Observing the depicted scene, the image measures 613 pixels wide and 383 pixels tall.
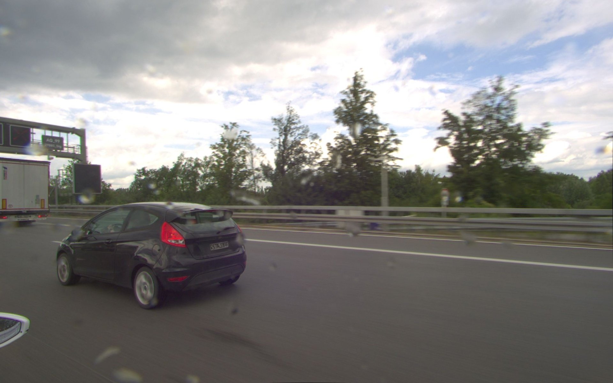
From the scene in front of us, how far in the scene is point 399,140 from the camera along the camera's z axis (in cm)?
3218

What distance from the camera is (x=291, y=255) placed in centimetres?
859

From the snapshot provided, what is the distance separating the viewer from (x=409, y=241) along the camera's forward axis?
11658 mm

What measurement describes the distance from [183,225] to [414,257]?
6.09 meters

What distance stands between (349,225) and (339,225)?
0.60m

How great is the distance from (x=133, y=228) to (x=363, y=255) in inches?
228

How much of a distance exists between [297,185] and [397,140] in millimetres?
11051

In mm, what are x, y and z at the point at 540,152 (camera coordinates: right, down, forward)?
(20541, -3805, 27610)

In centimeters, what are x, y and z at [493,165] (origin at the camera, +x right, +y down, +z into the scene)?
(1603, -262, 2689)

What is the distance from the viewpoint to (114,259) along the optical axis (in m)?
4.84

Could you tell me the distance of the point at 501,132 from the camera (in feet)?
89.1

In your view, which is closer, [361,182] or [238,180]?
[361,182]

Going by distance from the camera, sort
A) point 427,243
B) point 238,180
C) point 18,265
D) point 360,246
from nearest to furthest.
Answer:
1. point 18,265
2. point 360,246
3. point 427,243
4. point 238,180

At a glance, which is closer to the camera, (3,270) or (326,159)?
(3,270)

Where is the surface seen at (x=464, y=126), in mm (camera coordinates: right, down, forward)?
(13949, -6049, 27838)

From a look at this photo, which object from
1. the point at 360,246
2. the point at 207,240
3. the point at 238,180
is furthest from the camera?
the point at 238,180

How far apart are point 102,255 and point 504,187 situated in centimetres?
2846

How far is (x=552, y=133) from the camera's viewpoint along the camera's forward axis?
87.5 ft

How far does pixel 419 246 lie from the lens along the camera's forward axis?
10.2 m

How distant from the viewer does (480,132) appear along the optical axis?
2945 cm

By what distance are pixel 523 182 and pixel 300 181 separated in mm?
19560

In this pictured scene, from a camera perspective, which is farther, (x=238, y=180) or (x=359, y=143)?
(x=238, y=180)

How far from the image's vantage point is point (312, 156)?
49.4 metres
